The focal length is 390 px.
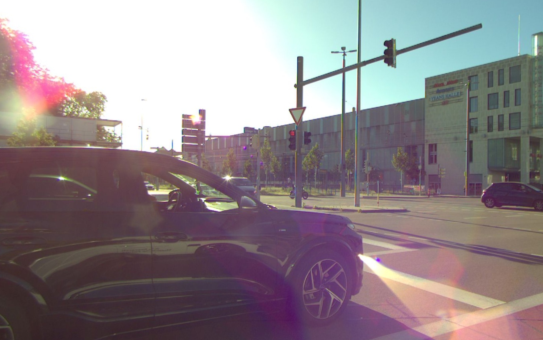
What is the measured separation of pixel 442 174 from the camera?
221ft

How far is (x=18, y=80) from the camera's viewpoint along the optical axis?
4886 cm

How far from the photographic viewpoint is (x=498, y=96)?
62.6 m

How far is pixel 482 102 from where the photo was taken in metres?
64.6

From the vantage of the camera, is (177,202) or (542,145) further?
(542,145)

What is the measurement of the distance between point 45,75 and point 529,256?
2255 inches

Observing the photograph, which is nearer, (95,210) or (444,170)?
(95,210)

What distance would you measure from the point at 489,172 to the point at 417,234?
6389cm

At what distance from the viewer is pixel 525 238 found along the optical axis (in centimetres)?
971

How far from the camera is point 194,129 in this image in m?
33.2

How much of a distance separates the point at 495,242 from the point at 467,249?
1.67 metres

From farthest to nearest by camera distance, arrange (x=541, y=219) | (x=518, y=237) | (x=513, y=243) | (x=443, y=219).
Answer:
(x=541, y=219)
(x=443, y=219)
(x=518, y=237)
(x=513, y=243)

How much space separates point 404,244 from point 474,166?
64965 millimetres

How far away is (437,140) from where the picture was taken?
233 ft

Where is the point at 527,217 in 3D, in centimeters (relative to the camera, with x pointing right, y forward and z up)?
(979, 1483, -176)

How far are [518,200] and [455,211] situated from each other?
7489 millimetres

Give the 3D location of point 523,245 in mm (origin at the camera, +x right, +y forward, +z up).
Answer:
(5603, 8614, -1608)

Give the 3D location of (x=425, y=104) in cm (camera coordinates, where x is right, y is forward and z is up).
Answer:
(2875, 7343, 1174)

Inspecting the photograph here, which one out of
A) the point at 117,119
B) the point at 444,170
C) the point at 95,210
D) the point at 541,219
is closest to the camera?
the point at 95,210

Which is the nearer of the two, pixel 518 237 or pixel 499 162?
pixel 518 237

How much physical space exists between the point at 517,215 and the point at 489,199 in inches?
307

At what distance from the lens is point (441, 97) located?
232 ft

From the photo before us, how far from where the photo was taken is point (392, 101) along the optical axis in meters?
79.6
